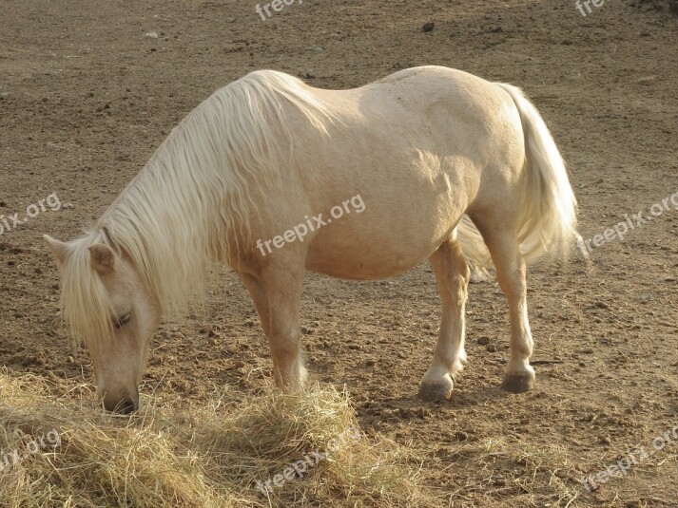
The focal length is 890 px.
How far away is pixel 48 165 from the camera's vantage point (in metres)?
8.43

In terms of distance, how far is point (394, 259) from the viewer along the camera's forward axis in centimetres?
446

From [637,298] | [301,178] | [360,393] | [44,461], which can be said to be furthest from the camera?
[637,298]

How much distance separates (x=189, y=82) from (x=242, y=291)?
5262mm

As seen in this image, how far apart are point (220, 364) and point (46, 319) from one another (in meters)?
1.31

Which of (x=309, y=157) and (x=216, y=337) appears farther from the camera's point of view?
(x=216, y=337)

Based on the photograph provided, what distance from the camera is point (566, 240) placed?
16.7 feet

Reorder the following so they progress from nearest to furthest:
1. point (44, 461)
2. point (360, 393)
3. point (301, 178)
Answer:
point (44, 461)
point (301, 178)
point (360, 393)

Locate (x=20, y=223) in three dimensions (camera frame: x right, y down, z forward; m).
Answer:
(-2.57, -0.25, 7.14)

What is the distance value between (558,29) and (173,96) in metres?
5.25

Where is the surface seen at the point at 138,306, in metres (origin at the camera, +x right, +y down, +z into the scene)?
(-0.84, 0.22, 3.71)

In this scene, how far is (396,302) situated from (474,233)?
3.13 feet

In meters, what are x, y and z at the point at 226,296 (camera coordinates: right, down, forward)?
(-0.78, 0.30, 6.17)

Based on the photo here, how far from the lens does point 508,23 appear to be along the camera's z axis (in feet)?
40.1

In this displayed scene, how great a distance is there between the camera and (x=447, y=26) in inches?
486

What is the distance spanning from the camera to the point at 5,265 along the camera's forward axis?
21.2ft

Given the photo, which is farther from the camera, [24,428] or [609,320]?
[609,320]

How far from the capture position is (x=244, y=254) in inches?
160

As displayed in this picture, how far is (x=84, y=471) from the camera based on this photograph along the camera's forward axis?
3486mm

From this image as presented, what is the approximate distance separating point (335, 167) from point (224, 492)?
5.10 feet

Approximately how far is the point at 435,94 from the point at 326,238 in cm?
100

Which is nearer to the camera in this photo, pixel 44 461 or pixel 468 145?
pixel 44 461

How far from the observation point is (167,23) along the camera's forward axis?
44.6 feet
